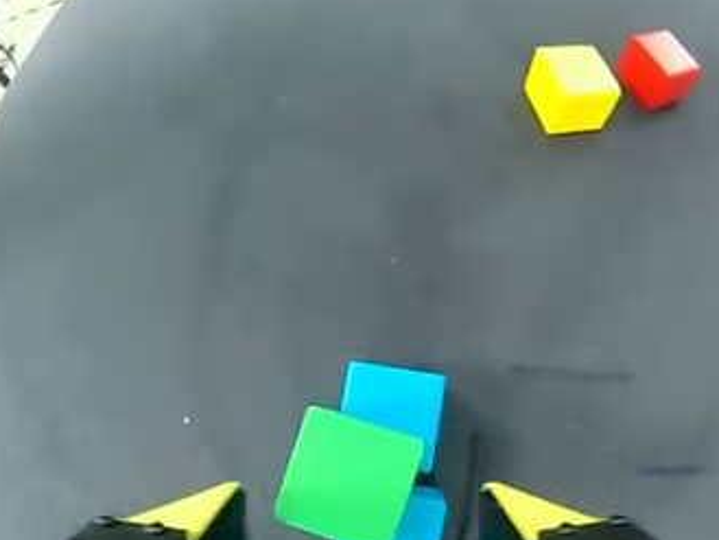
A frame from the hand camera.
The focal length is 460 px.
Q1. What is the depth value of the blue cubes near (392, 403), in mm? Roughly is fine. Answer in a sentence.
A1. It's 133 mm away.

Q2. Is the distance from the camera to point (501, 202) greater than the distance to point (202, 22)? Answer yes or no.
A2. no

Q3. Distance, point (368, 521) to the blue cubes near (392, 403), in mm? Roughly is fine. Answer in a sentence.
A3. My estimate is 42 mm.

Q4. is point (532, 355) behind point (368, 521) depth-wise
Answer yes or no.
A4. yes

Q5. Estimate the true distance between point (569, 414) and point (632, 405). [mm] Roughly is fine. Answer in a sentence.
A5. My estimate is 28 mm.

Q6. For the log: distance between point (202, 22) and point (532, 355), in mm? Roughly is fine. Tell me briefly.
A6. Approximately 256 mm.

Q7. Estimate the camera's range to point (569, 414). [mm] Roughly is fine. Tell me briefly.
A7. Maybe 153 mm.

